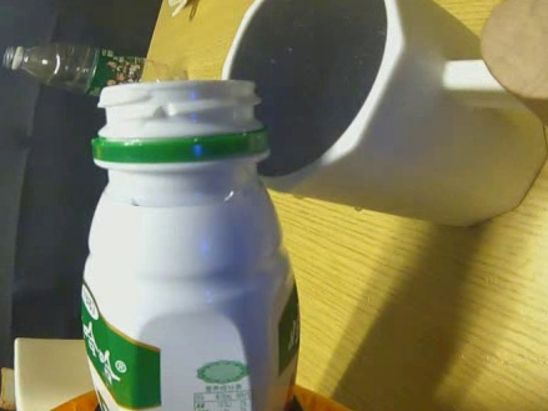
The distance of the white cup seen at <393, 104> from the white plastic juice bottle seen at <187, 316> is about 6.7 centimetres.
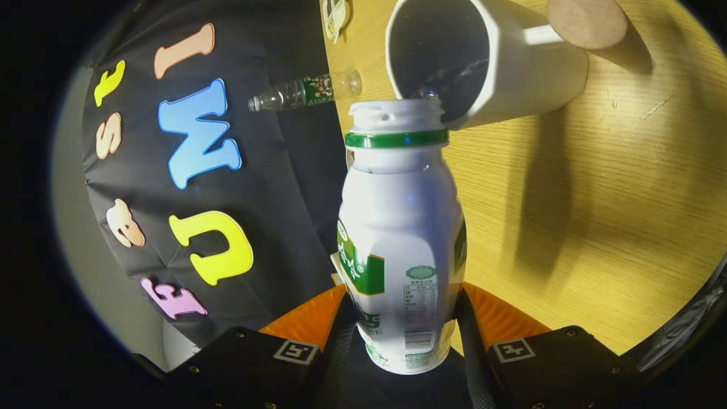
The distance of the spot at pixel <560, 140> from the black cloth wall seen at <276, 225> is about 80.7 centimetres.
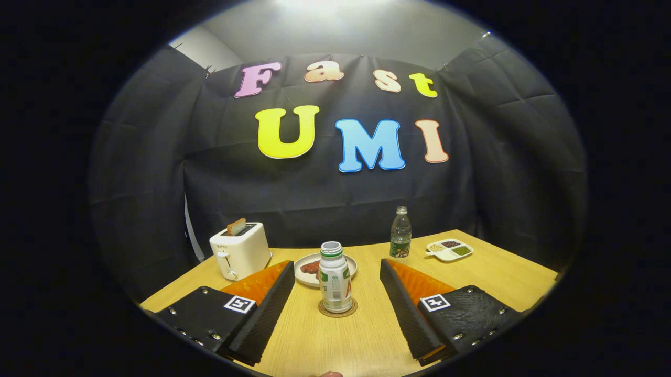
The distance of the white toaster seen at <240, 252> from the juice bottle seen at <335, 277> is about 27.4 centimetres.
